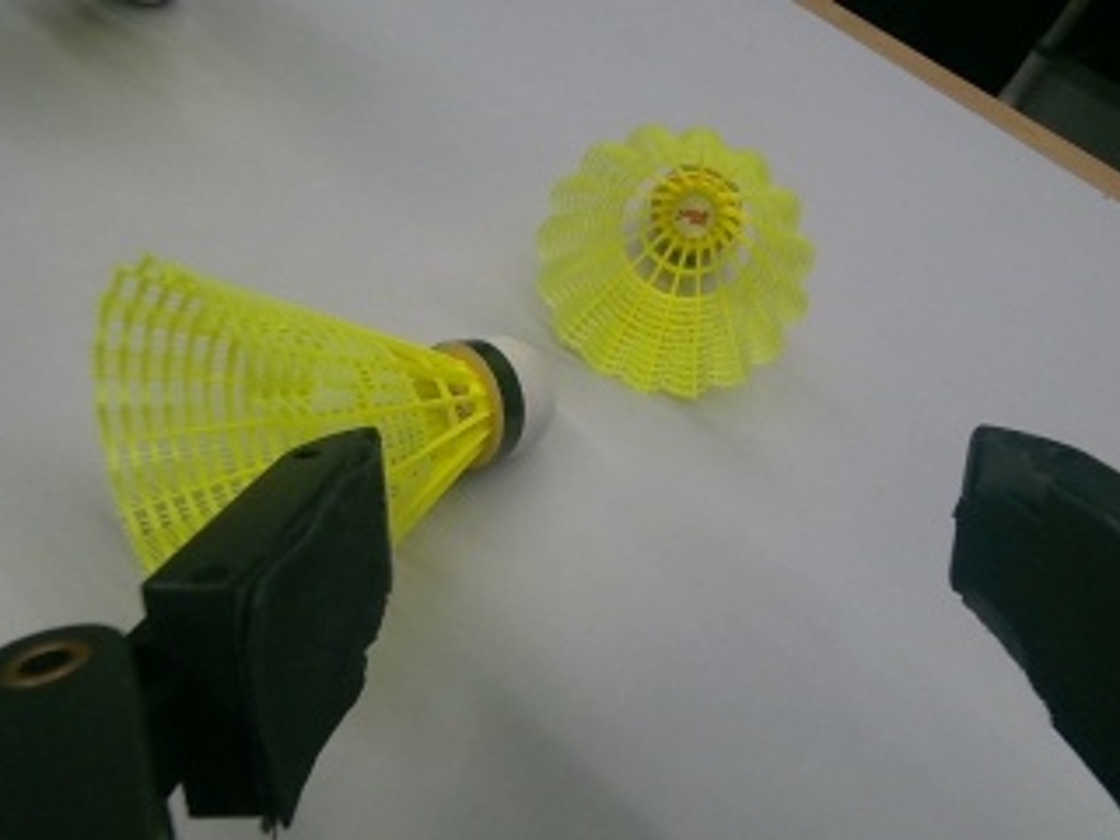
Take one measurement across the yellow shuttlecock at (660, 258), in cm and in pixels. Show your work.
True size ≈ 6.1 cm
Endpoints: (542, 241), (798, 278)
Size in pixels = sqrt((798 - 542)^2 + (278 - 241)^2) = 259 px
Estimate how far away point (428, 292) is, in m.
0.197
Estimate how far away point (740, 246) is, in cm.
20.9
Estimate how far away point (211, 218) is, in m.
0.192
